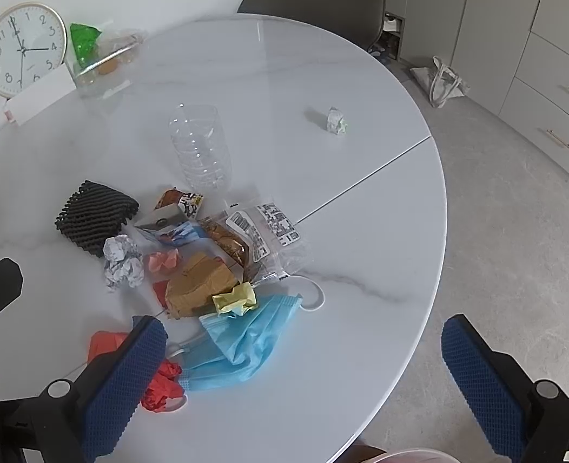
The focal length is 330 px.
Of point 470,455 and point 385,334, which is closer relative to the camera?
point 385,334

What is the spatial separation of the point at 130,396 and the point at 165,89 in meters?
0.671

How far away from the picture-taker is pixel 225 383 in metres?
0.297

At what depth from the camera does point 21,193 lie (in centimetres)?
49.8

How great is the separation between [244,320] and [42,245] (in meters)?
0.366

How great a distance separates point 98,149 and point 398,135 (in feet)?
1.736

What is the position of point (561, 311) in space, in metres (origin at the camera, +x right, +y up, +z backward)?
(1.136, -0.341, -0.993)

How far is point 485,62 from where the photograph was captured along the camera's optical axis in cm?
143.5

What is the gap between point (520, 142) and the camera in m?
1.508

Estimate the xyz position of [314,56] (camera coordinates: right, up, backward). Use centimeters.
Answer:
(6.1, 37.9, -65.0)

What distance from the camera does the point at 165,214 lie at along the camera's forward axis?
1.226 feet

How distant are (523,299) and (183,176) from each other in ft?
4.200

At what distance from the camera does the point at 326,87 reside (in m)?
0.579

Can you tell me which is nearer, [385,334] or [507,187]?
[385,334]

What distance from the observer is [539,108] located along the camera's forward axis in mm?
1303

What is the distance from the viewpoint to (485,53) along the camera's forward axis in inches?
55.04

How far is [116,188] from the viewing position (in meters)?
0.477

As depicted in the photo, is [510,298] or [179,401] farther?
[510,298]

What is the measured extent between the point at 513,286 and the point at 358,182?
1.062 meters

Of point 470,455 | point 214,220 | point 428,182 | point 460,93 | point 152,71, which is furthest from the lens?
point 460,93

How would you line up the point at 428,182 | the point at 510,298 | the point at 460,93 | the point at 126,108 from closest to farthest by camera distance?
the point at 428,182, the point at 126,108, the point at 510,298, the point at 460,93

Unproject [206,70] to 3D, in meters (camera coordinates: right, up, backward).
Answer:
(-0.174, 0.348, -0.651)

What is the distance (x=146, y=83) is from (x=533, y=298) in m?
1.494
